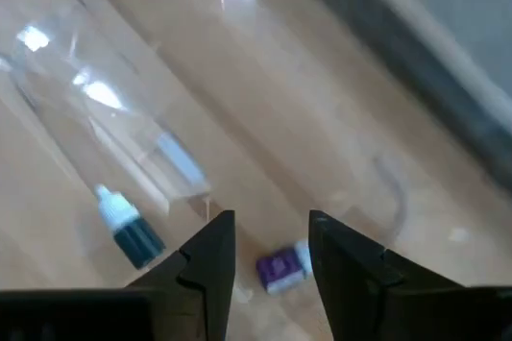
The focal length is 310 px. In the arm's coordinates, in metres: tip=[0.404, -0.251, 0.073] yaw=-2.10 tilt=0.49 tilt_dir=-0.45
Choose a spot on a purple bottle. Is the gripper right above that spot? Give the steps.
Purple bottle: at (280, 267)
Spot straight below the gripper: (268, 217)
Error right in the image ≈ 0.006 m
Error up in the image ≈ -0.026 m
Image right, in the arm's axes = (cos(yaw), sin(yaw)) = (cos(-2.10), sin(-2.10)) = (-0.505, -0.863)
Image up, in the arm's axes = (-sin(yaw), cos(yaw)) = (0.863, -0.505)
Move = error right × image right + error up × image up = 0.006 × (-0.505, -0.863) + (-0.026) × (0.863, -0.505) = (-0.025, 0.008) m
Goal = tip + move = (0.404, -0.251) + (-0.025, 0.008) = (0.379, -0.243) m
Distance to move = √((-0.025)² + 0.008²) = 0.026 m
Lined up (within 0.02 m)? 0.026 ≥ 0.02, so no
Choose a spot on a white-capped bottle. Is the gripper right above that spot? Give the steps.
White-capped bottle: at (125, 231)
Spot straight below the gripper: (268, 217)
Error right in the image ≈ -0.073 m
Error up in the image ≈ -0.006 m
Image right, in the arm's axes = (cos(yaw), sin(yaw)) = (cos(-2.10), sin(-2.10)) = (-0.505, -0.863)
Image up, in the arm's axes = (-sin(yaw), cos(yaw)) = (0.863, -0.505)
Move = error right × image right + error up × image up = -0.073 × (-0.505, -0.863) + (-0.006) × (0.863, -0.505) = (0.032, 0.066) m
Goal = tip + move = (0.404, -0.251) + (0.032, 0.066) = (0.436, -0.185) m
Distance to move = √(0.032² + 0.066²) = 0.073 m
Lined up (within 0.02 m)? 0.073 ≥ 0.02, so no
